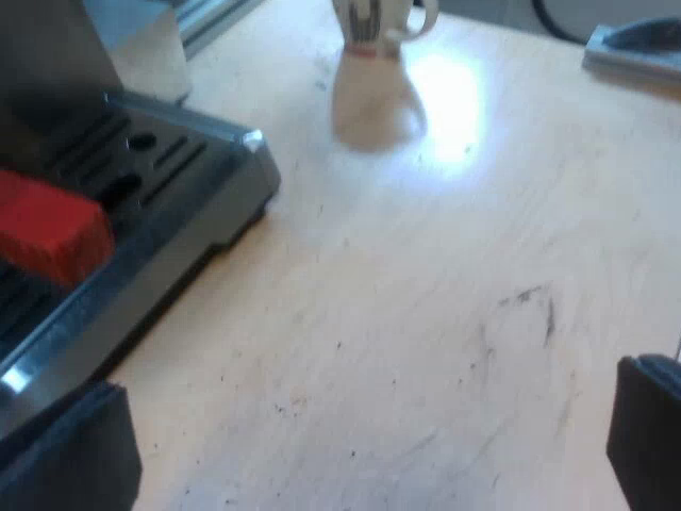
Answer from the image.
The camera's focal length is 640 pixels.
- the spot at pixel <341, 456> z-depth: 331 mm
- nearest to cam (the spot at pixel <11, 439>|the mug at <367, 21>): the spot at pixel <11, 439>
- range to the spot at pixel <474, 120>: 513 mm
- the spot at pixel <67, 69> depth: 422 mm
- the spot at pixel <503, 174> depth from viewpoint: 471 mm
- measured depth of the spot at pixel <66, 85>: 425 mm
